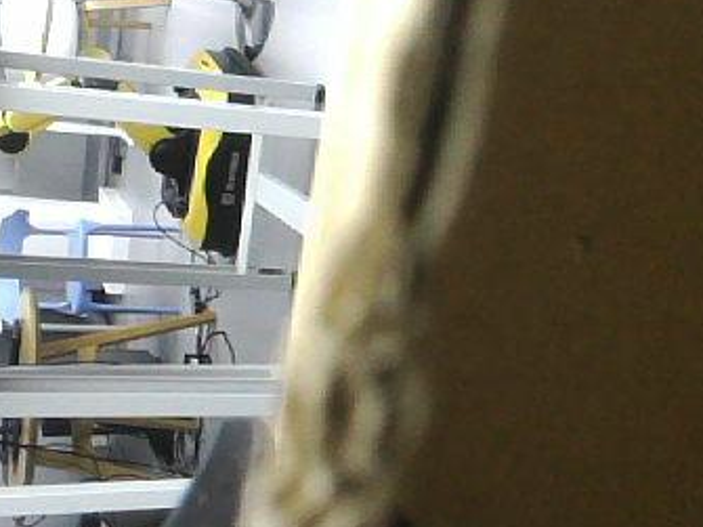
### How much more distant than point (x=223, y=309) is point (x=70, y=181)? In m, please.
2.02 meters.

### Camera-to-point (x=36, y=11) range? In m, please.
3.40 meters.

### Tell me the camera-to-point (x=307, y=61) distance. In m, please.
3.18 meters.

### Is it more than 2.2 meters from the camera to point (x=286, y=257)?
Yes.

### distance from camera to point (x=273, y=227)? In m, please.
3.09 meters.

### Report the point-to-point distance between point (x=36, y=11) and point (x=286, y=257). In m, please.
1.22 meters.

